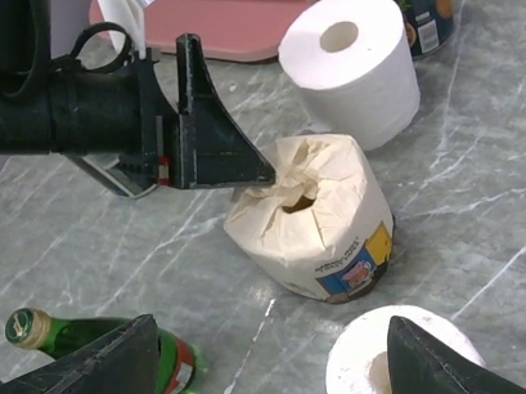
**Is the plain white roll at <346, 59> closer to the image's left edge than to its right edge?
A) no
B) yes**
A

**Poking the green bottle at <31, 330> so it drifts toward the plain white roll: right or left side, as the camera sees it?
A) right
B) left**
B

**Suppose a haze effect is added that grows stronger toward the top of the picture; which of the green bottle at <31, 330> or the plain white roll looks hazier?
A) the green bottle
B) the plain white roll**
B

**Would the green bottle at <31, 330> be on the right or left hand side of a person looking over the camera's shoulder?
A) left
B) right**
A

